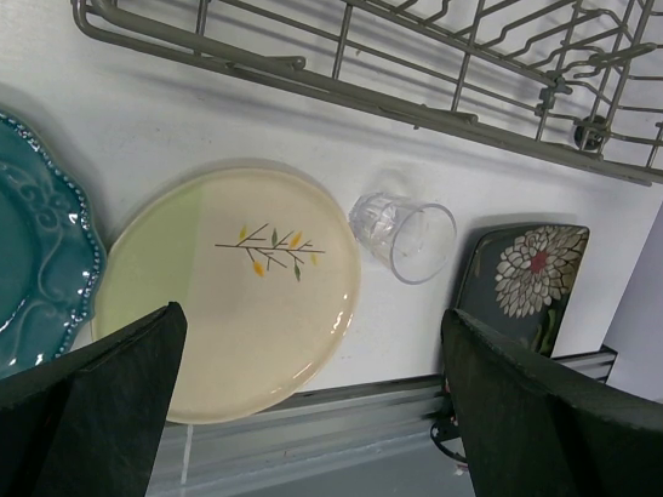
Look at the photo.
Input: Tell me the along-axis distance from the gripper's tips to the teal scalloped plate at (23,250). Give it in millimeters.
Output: 96 millimeters
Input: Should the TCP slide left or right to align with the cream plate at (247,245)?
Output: left
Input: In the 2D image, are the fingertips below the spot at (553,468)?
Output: no
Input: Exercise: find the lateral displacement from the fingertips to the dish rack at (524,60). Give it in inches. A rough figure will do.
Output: right by 7 inches
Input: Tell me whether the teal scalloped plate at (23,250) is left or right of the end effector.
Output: left
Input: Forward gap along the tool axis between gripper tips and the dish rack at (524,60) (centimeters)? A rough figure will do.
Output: 33 centimeters
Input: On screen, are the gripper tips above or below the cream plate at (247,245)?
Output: below
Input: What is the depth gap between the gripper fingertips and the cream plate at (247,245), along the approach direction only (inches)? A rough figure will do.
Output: 6 inches
